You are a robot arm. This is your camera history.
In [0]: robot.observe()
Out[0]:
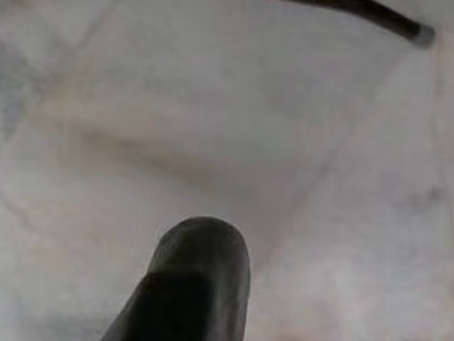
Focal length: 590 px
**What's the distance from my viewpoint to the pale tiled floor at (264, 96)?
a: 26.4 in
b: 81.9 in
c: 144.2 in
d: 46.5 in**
a

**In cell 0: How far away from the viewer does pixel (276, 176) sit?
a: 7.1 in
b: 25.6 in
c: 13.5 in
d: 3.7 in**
b

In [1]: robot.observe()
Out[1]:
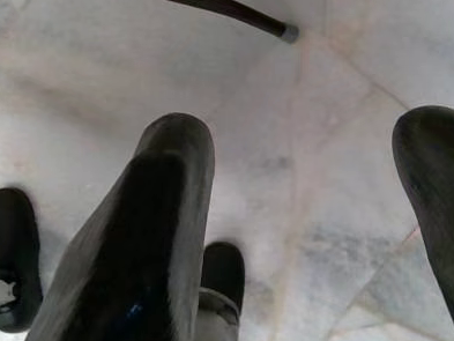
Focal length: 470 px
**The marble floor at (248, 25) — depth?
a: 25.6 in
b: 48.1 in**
a

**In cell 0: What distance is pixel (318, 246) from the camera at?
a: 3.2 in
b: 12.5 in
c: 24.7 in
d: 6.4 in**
c

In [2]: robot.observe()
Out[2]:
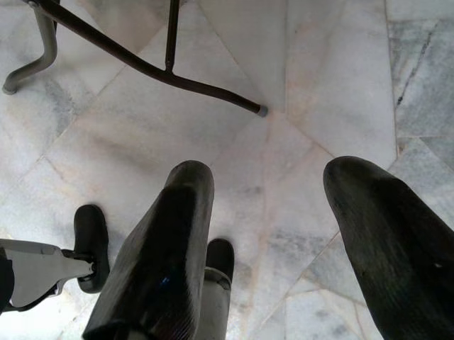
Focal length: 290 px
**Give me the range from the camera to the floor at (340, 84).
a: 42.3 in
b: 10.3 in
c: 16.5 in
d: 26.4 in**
d

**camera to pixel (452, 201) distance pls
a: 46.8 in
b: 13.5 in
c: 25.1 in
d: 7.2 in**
c

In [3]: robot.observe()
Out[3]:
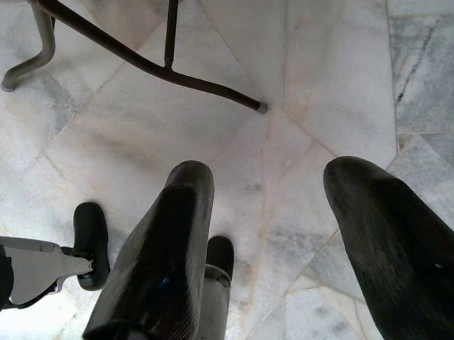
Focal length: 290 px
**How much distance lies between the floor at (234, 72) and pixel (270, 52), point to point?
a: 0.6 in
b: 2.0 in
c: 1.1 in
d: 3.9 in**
d

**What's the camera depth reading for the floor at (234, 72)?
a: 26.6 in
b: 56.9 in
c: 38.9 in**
a

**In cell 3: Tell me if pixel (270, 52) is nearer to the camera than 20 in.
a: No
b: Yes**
a

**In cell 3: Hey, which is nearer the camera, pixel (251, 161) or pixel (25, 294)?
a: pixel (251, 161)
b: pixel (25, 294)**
b

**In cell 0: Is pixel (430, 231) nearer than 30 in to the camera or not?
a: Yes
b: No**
a

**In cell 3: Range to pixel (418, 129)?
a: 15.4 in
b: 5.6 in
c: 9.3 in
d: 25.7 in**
d

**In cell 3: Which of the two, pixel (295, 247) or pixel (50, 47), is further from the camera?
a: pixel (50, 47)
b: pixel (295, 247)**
b

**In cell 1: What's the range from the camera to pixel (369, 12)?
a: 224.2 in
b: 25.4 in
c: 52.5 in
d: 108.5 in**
b

